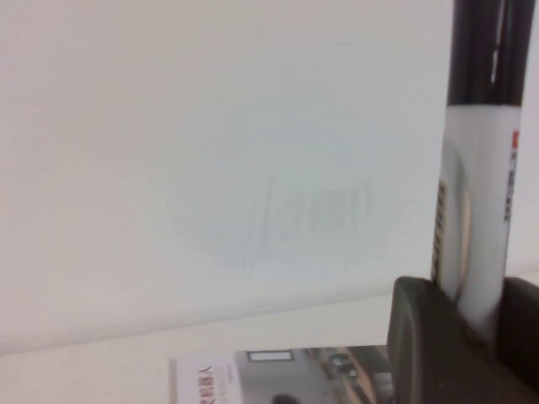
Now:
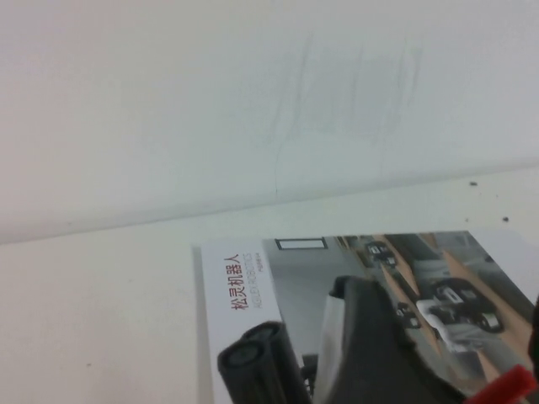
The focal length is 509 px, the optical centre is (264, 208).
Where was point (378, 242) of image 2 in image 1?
[341, 354]
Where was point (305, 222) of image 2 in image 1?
[275, 334]
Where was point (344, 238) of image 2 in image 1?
[310, 350]
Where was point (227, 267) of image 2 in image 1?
[200, 379]
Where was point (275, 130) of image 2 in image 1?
[248, 249]
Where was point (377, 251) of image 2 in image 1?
[340, 363]
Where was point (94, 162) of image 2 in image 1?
[83, 279]
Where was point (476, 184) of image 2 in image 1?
hidden
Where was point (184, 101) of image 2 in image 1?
[167, 226]
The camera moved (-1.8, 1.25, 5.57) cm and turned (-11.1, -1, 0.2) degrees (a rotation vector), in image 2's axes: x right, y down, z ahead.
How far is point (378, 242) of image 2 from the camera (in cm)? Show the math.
Match in image 1: (341, 354)
Lens distortion: small
Corrected for the turn = (341, 354) rotated by (11.1, 1, -0.2) degrees = (348, 252)
Shift in x = 348 - 378 = -30 px
Pixels from centre = 348 - 264 = 84 px
Depth = (focal length * move right - pixels from centre * move ahead) / shift = (509 * (-1.8) - 84 * 5.57) / (-30) = (-916.2 - 467.88) / (-30) = -1384.08 / (-30) = 46.1 cm
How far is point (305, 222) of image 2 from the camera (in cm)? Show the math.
Match in image 1: (275, 334)
Lens distortion: small
Corrected for the turn = (275, 334) rotated by (11.1, 1, -0.2) degrees = (284, 233)
Shift in x = 284 - 305 = -21 px
Pixels from centre = 284 - 264 = 20 px
Depth = (focal length * move right - pixels from centre * move ahead) / shift = (509 * (-1.8) - 20 * 5.57) / (-21) = (-916.2 - 111.4) / (-21) = -1027.6 / (-21) = 48.9 cm
